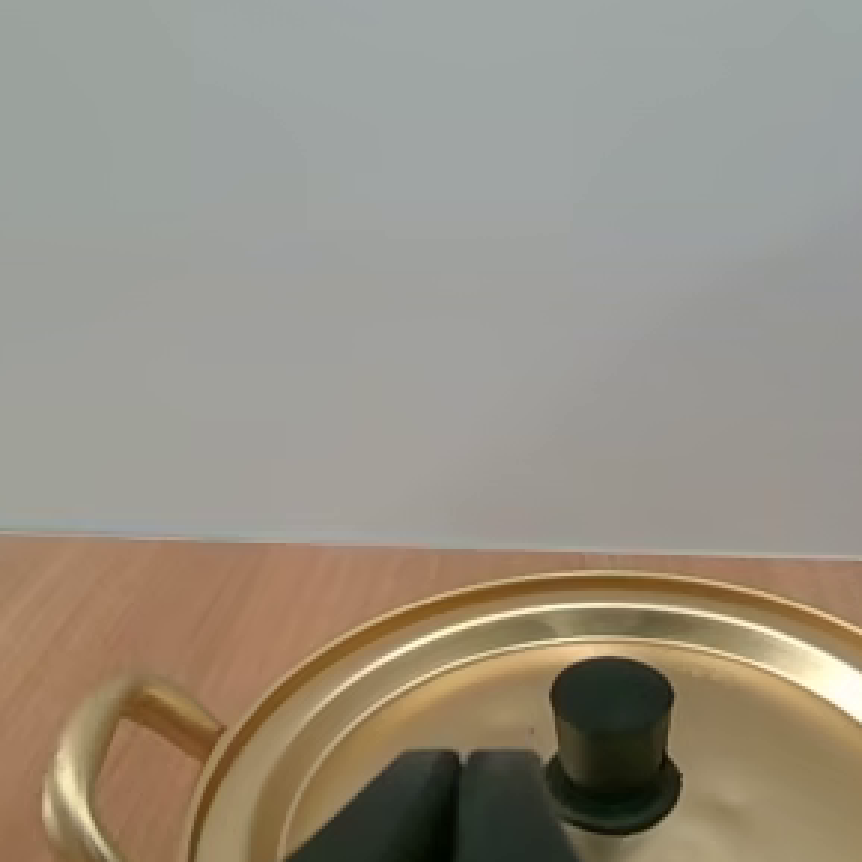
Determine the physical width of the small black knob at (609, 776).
I'd say 2.0 centimetres.
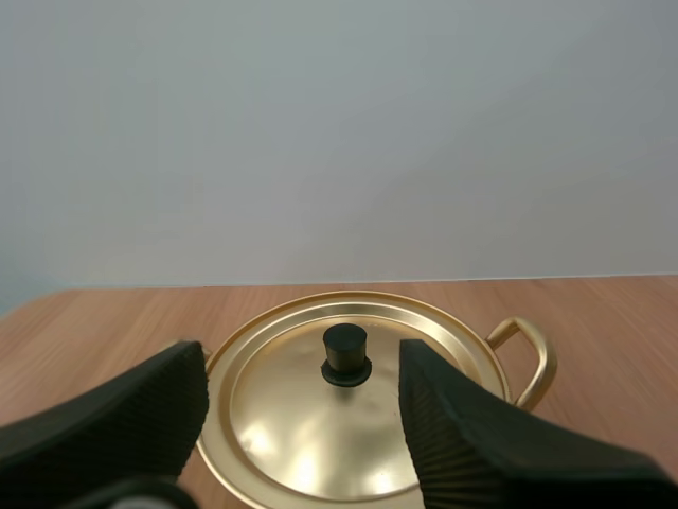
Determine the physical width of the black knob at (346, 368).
I'd say 2.1 centimetres.
